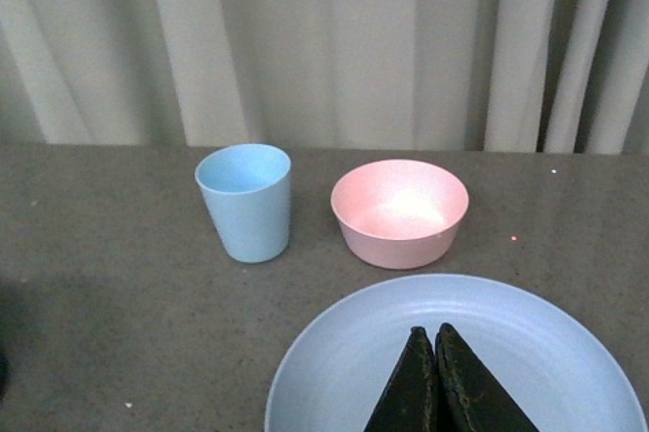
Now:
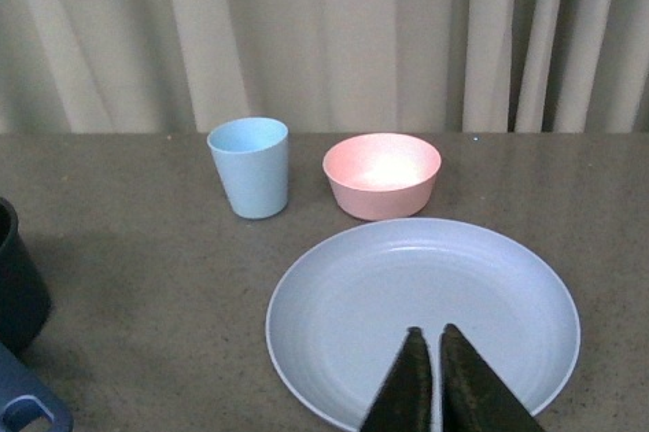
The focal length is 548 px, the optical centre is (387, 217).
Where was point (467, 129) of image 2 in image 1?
[491, 148]
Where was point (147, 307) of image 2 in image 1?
[123, 383]
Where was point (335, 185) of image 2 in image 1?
[345, 228]
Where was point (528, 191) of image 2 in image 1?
[565, 230]
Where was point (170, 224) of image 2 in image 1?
[154, 266]
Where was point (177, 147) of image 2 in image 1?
[164, 164]
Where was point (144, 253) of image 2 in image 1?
[122, 305]
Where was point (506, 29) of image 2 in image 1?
[544, 40]
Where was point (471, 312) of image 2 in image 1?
hidden
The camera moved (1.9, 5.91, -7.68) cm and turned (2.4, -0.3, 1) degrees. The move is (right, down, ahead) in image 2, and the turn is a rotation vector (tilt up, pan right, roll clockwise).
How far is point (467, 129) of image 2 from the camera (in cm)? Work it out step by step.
Same point in image 1: (491, 148)
Lens distortion: small
With the camera's turn undone = (491, 148) rotated by (-2.4, 0.3, -1) degrees = (492, 169)
Disparity in y = 169 - 129 = 40 px
Pixels from centre = 169 - 217 = -48 px
Depth = (focal length · move down - pixels from centre · move ahead) / disparity = (548 · 5.91 - (-48) · (-7.68)) / 40 = (3238.68 - 368.64) / 40 = 2870.04 / 40 = 71.8 cm
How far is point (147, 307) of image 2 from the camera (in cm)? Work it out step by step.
Same point in image 1: (123, 383)
Lens distortion: small
With the camera's turn undone = (123, 383) rotated by (-2.4, 0.3, -1) degrees = (126, 413)
Disparity in y = 413 - 307 = 106 px
Pixels from centre = 413 - 217 = 196 px
Depth = (focal length · move down - pixels from centre · move ahead) / disparity = (548 · 5.91 - 196 · (-7.68)) / 106 = (3238.68 - (-1505.28)) / 106 = 4743.96 / 106 = 44.8 cm
